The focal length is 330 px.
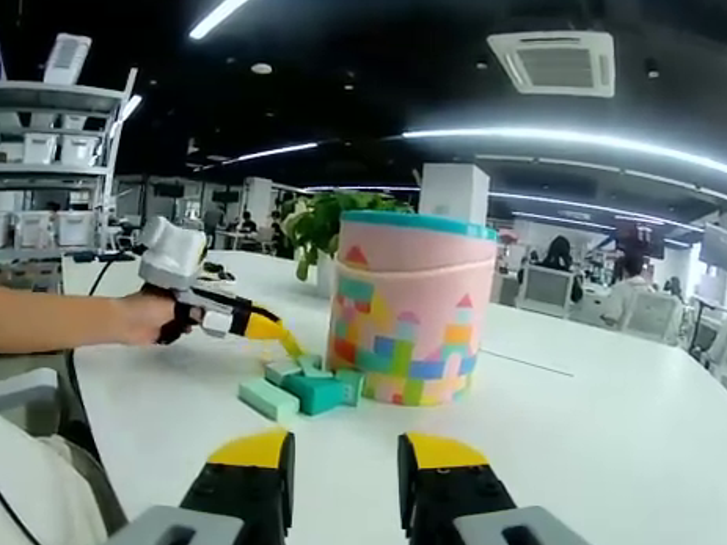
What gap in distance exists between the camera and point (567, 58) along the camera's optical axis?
5.607ft

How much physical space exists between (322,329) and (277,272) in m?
0.678

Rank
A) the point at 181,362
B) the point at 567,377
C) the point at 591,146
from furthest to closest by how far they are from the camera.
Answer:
the point at 591,146 > the point at 567,377 > the point at 181,362

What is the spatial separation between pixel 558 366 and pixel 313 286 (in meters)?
0.741

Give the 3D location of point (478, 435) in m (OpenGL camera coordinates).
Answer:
(0.118, -0.160, -0.286)

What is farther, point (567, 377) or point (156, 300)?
point (567, 377)

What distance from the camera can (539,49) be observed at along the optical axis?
68.26 inches

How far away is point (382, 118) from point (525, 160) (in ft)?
8.185

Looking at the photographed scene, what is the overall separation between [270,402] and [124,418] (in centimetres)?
14.2

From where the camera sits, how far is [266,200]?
17.812 feet

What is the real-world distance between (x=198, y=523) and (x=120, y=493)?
0.173 metres

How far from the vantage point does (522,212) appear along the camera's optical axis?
563.1 cm

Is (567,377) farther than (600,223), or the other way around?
(600,223)

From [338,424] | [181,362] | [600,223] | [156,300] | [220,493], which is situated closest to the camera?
[220,493]

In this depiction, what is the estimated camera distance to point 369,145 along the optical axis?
5.079m

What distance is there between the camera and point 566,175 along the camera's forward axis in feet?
15.726

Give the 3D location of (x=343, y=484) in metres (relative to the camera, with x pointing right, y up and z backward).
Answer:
(-0.012, -0.153, -0.203)

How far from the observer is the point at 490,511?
6.1 cm

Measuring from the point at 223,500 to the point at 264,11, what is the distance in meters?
3.049

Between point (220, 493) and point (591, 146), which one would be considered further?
point (591, 146)

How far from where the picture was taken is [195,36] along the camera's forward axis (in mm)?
2036

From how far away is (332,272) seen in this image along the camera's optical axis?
2.751 ft

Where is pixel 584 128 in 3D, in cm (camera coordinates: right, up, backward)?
(263.1, 169.9, -295.7)
